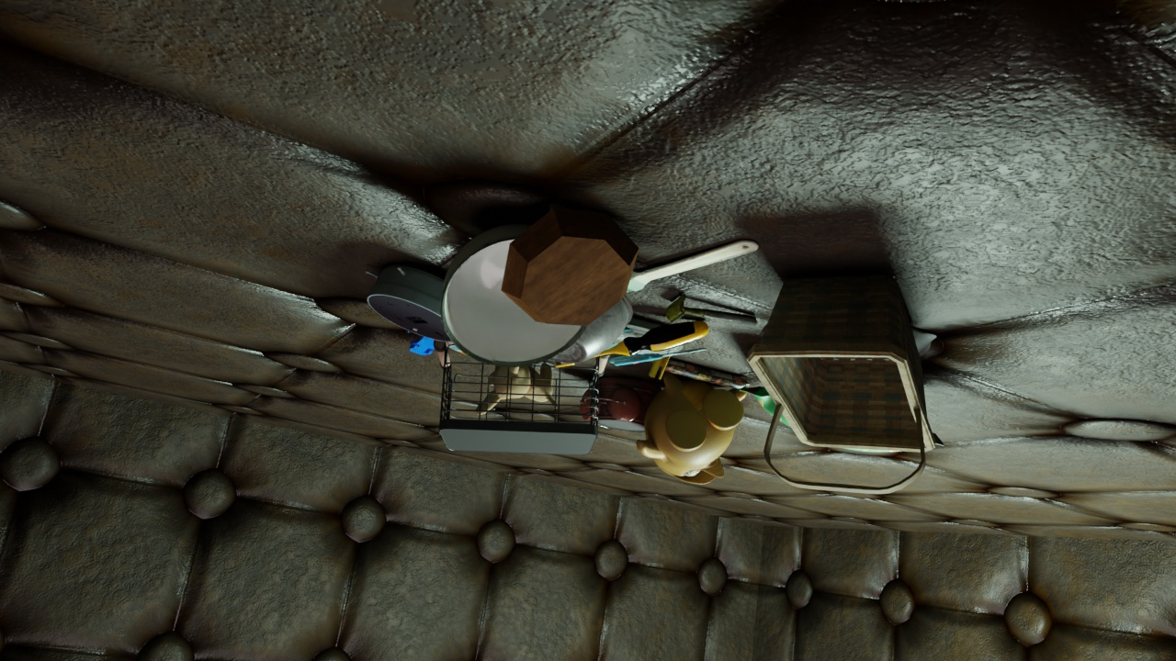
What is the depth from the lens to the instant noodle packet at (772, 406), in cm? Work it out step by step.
Edges: (744, 390), (941, 442)
Real span parallel to the image plane ≈ 27.6 cm
Span in the image = √((941 - 744)² + (442 - 390)²) = 204 px
Focal length ≈ 840 px
Distance from the camera = focal length × real span / span in the image = 840 × 27.6 / 204 = 113.6 cm
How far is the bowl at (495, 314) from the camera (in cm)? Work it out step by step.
Edges: (474, 237), (547, 360)
Real span parallel to the image plane ≈ 14.3 cm
Span in the image = √((547 - 474)² + (360 - 237)²) = 143 px
Distance from the camera = focal length × real span / span in the image = 840 × 14.3 / 143 = 84.0 cm
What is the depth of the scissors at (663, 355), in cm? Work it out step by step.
Edges: (609, 362), (706, 350)
Real span parallel to the image plane ≈ 12.5 cm
Span in the image = √((706 - 609)² + (362 - 350)²) = 98 px
Distance from the camera = focal length × real span / span in the image = 840 × 12.5 / 98 = 107.1 cm
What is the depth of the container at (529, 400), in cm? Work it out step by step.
Edges: (441, 398), (597, 404)
Real span parallel to the image plane ≈ 21.8 cm
Span in the image = √((597 - 441)² + (404 - 398)²) = 156 px
Distance from the camera = focal length × real span / span in the image = 840 × 21.8 / 156 = 117.4 cm
